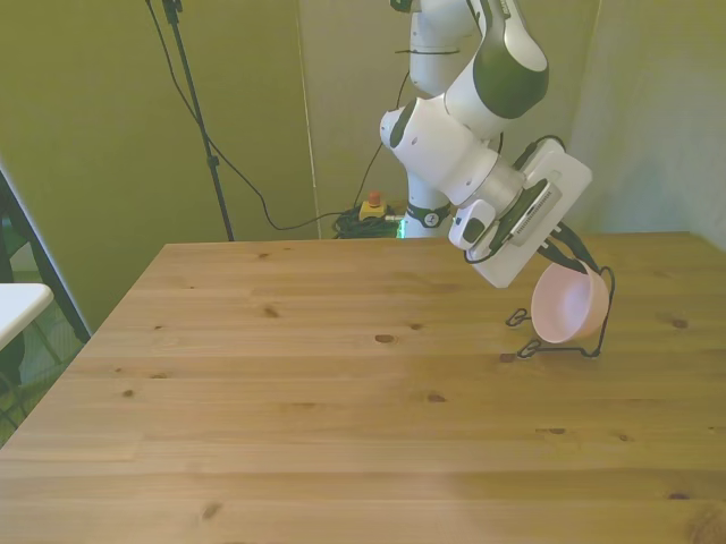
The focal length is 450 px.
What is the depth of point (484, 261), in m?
0.606
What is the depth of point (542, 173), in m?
0.587
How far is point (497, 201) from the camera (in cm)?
56.8
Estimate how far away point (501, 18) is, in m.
0.554
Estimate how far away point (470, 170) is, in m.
0.562
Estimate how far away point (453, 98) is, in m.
0.588
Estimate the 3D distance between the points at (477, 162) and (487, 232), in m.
0.093
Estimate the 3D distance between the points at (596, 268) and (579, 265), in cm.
2.4
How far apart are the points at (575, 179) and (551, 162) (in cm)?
4.0
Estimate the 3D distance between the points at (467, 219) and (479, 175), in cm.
5.9
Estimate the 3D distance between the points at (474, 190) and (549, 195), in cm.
10.4
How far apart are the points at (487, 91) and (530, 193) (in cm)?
14.4
